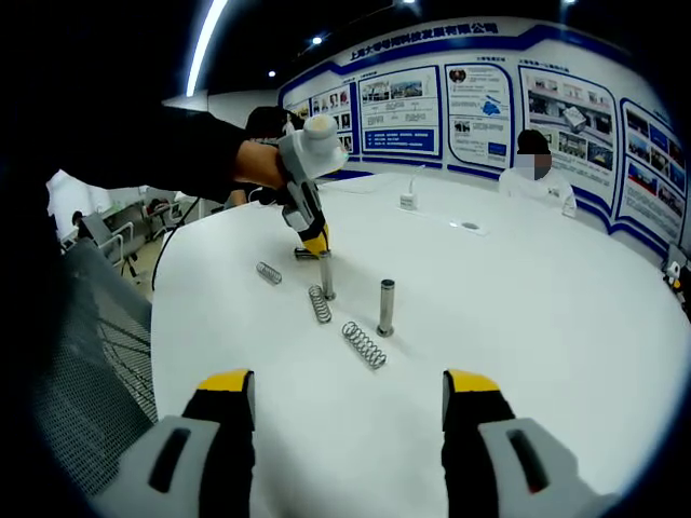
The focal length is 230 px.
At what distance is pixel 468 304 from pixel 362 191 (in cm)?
61.2

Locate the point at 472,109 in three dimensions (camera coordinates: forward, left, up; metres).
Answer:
(1.486, -1.129, 1.445)

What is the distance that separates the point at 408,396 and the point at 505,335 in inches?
4.94

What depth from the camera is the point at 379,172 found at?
2743 mm

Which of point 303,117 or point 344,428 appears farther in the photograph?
point 303,117

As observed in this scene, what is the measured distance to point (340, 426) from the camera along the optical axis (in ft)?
0.430

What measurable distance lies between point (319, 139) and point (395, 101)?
2583mm

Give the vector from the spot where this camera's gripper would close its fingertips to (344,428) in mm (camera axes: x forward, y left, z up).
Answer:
(4, 7, -51)

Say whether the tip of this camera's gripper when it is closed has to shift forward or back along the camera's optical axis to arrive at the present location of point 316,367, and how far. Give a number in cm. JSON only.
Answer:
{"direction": "forward", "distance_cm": 5.4}

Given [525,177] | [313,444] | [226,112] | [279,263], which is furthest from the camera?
[226,112]

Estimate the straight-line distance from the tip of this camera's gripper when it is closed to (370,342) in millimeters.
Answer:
69

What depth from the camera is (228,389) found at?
0.263 ft

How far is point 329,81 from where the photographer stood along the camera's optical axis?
258.3cm

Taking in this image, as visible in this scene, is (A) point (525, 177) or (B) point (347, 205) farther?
(A) point (525, 177)

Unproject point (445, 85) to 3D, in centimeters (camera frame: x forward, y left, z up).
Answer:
(153.9, -93.6, 176.5)

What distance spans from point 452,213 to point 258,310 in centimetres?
50.8

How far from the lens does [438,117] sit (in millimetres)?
1785

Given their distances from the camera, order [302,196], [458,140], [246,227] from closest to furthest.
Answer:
[302,196] < [246,227] < [458,140]

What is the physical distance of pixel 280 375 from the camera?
0.172 meters

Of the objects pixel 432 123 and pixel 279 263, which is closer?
pixel 279 263

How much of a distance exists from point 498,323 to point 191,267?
482 millimetres

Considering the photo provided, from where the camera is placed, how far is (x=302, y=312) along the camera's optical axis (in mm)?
243

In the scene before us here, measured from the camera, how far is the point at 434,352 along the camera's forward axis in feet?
0.606

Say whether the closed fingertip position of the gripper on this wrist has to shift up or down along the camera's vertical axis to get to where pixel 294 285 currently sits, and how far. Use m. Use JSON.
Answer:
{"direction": "up", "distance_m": 0.038}

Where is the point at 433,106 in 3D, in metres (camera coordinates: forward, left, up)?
(1.759, -0.850, 1.622)

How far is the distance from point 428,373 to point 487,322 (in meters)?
0.097

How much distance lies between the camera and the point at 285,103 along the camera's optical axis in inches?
142.54
